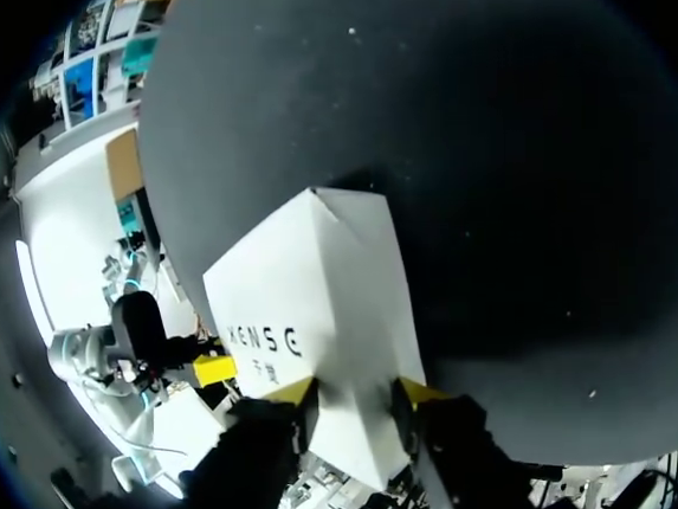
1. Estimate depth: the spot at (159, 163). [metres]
0.373 metres
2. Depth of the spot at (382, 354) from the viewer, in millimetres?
95 millimetres
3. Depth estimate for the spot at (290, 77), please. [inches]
4.4 inches
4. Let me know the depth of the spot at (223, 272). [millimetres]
170 millimetres
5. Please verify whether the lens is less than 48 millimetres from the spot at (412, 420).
no
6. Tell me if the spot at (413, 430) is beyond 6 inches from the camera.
no
